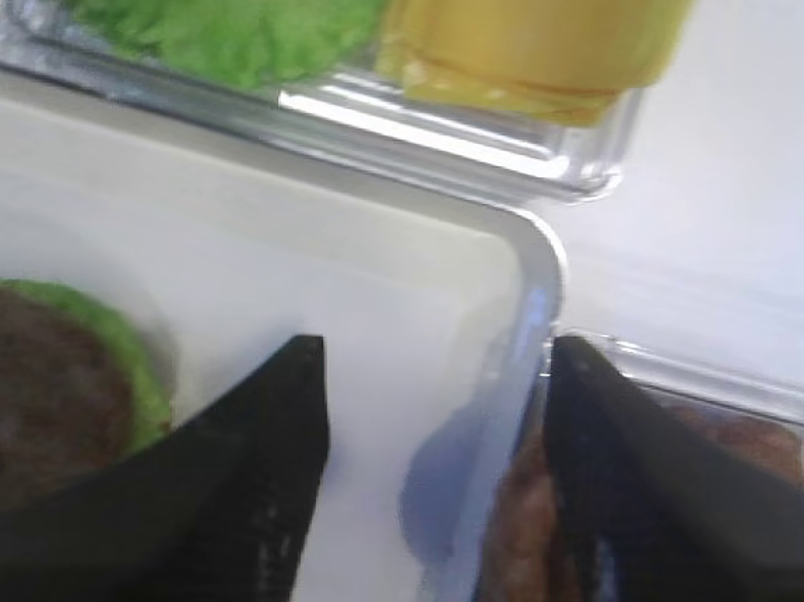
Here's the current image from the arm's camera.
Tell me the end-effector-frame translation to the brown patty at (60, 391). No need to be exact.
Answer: 13 cm left, 6 cm down, 9 cm forward.
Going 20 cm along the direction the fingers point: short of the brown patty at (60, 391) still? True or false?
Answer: False.
